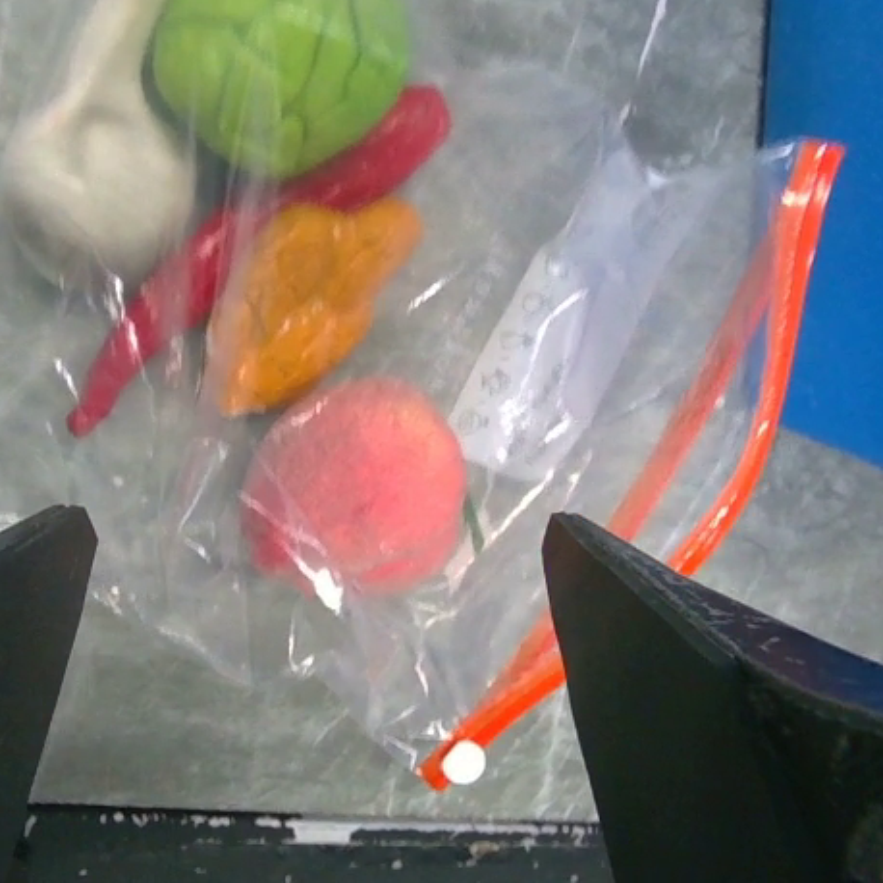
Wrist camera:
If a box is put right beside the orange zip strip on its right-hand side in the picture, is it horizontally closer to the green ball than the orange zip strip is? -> no
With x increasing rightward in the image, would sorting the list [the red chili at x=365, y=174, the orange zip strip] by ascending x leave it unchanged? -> yes
